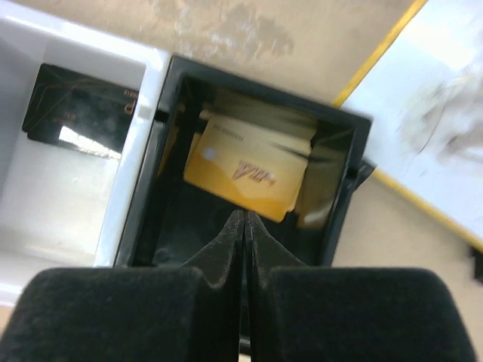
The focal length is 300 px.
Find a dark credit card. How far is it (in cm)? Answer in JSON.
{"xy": [79, 112], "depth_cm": 22.0}
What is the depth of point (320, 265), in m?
0.176
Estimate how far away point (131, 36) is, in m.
0.229
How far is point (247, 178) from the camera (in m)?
0.237
